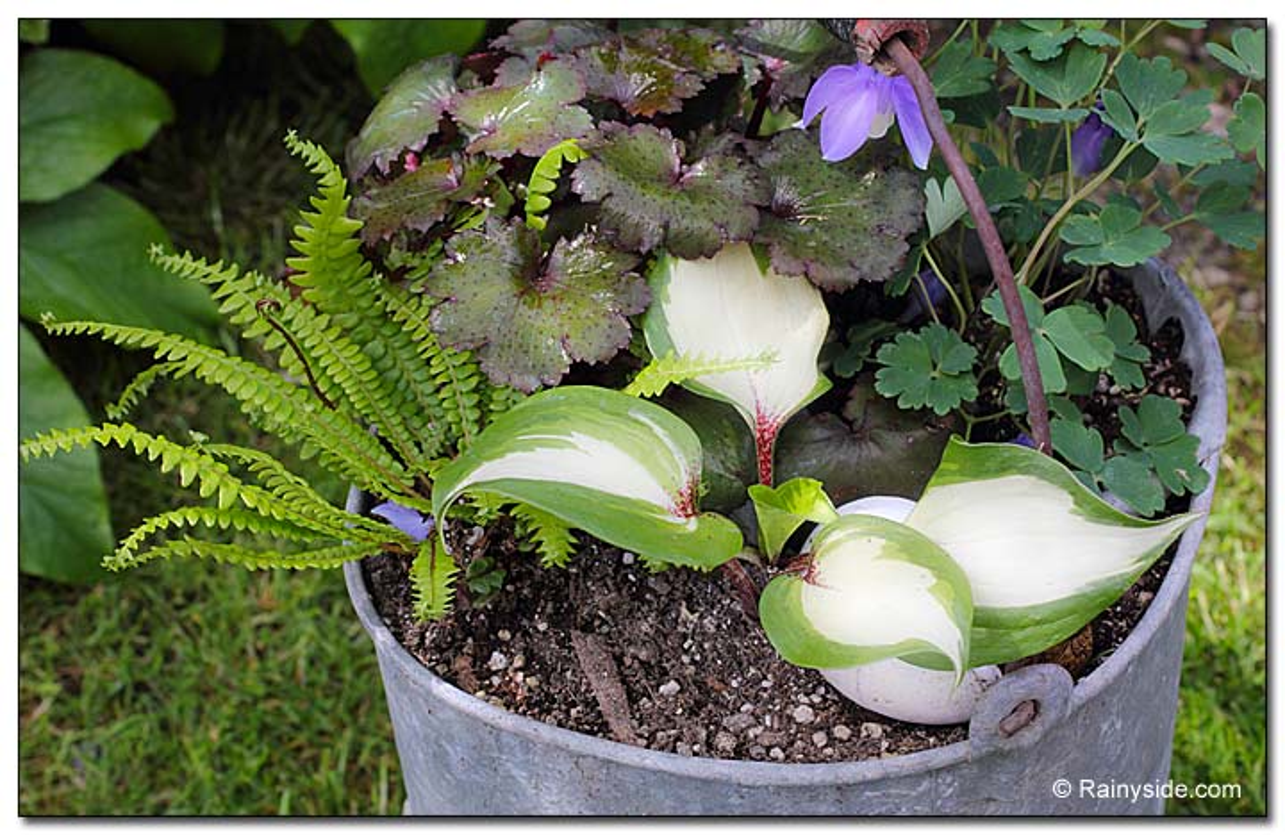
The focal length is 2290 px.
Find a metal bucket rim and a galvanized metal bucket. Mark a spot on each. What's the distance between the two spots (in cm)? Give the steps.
Metal bucket rim: at (880, 766), depth ≈ 72.2 cm
Galvanized metal bucket: at (966, 775), depth ≈ 74.6 cm
Offset in the image plane ≈ 3.1 cm
Depth offset = 74.6 - 72.2 = 2.4 cm
Distance = √(offset in the image plane² + depth offset²) = √(3.1² + 2.4²) = 3.9 cm
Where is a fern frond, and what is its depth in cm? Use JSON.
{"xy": [268, 404], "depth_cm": 77.3}
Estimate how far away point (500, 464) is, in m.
0.711
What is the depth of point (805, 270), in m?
0.771
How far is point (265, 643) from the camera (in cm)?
113.4
